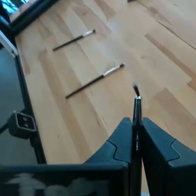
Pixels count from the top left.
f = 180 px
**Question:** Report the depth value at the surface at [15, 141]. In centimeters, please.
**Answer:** 172.5 centimeters, roughly.

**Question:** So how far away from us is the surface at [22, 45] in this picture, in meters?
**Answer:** It's roughly 0.643 meters from the lens.

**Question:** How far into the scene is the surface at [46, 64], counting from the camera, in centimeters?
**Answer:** Around 52.3 centimeters.

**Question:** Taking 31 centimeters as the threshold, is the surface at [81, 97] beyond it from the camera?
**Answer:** yes

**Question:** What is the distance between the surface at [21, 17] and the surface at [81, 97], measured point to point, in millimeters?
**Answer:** Looks like 489 millimeters.

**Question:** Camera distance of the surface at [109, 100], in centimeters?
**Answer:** 35.9 centimeters.

